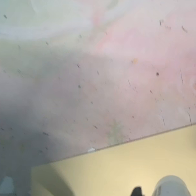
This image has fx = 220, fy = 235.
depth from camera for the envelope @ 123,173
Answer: 0.229 metres
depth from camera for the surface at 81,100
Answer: 0.274 metres
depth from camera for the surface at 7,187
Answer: 0.290 metres
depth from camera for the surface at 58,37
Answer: 0.316 metres
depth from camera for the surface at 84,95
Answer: 0.274 metres
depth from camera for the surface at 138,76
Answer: 0.247 metres
